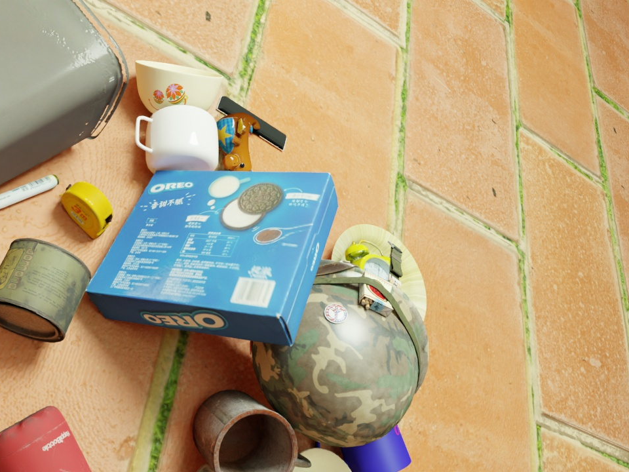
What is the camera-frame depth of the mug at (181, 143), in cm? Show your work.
Edge pixels: (134, 139), (218, 139)
True size across the line of sight ~ 10.8 cm
Apparent size = 218 - 134 = 84 px
Focal length ~ 600 px
Depth = focal length * true size / apparent size = 600 * 10.8 / 84 = 77.1 cm
